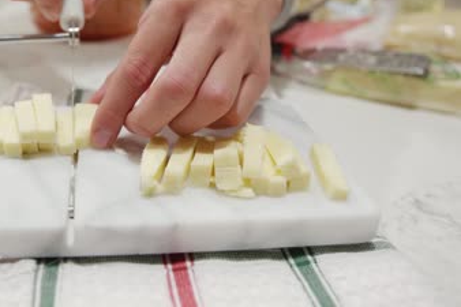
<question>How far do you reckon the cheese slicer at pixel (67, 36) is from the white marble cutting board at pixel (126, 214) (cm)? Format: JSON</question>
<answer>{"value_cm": 12}</answer>
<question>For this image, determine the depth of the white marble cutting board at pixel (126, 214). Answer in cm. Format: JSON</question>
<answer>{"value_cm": 36}</answer>
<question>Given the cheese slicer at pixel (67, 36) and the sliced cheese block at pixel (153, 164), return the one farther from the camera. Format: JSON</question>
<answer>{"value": "cheese slicer"}</answer>
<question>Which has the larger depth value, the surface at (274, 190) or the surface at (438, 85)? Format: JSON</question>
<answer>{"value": "surface at (438, 85)"}</answer>
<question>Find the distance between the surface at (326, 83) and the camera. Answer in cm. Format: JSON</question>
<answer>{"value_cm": 53}</answer>
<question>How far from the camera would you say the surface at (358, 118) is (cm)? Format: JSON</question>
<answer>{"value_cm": 50}</answer>
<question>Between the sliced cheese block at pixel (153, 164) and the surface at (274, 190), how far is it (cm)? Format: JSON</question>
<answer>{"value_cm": 5}</answer>
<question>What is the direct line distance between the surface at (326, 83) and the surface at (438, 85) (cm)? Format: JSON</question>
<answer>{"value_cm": 6}</answer>
